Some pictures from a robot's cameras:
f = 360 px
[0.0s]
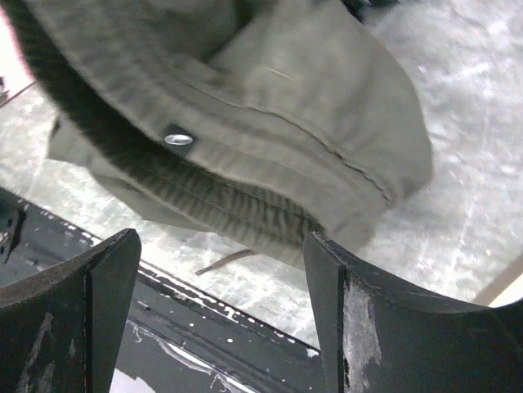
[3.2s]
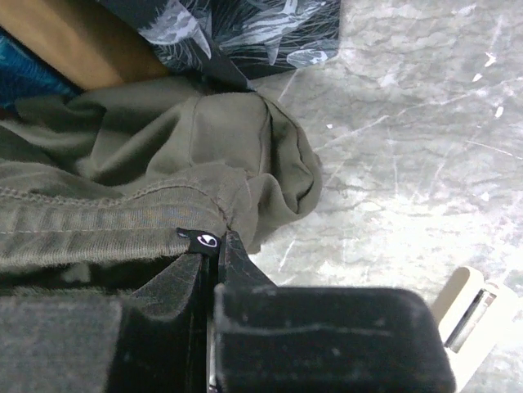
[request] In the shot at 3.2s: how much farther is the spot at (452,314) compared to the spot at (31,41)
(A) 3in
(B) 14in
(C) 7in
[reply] A
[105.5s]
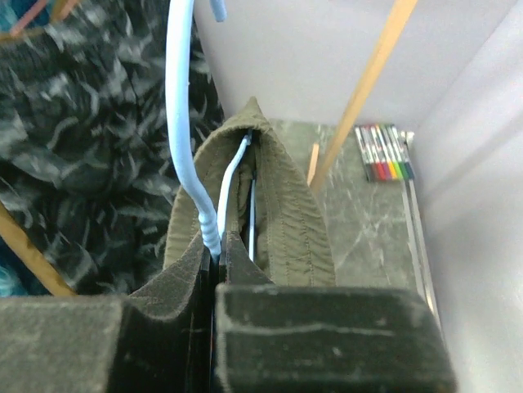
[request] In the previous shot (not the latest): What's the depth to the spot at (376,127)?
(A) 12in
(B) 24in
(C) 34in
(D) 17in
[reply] A
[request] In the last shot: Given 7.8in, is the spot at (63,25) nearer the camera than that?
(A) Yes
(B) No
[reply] B
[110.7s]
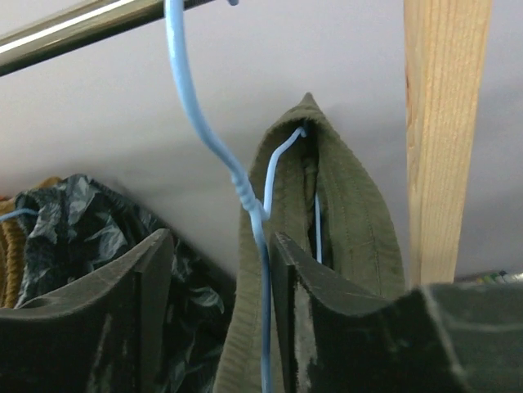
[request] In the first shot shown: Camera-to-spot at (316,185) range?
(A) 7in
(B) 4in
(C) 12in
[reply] A
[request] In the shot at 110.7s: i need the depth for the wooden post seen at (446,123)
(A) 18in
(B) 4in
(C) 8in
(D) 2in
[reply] B
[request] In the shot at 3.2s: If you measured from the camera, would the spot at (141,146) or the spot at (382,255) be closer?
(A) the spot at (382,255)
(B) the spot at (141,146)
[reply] B
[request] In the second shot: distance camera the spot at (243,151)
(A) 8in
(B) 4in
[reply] A
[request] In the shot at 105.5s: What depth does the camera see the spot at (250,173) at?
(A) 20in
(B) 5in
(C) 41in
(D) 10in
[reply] D
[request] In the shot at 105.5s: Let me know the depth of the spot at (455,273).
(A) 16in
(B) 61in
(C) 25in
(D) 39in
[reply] C
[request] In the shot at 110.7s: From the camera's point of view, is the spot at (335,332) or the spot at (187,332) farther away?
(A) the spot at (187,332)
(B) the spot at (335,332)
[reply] A
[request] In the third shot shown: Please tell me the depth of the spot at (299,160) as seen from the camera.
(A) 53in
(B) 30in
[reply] B
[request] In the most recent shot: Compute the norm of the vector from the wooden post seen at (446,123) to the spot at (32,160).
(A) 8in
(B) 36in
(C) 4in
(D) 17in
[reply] D
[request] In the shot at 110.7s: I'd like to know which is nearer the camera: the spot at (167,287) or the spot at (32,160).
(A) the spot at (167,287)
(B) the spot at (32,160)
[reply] A
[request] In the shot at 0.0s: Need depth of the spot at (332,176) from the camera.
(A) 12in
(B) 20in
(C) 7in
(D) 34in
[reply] C
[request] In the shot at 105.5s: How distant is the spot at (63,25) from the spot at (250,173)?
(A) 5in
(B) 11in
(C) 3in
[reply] B
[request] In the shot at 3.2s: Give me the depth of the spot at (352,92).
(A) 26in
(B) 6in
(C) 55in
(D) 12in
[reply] D
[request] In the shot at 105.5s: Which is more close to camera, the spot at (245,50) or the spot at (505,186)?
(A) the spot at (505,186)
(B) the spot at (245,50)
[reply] A
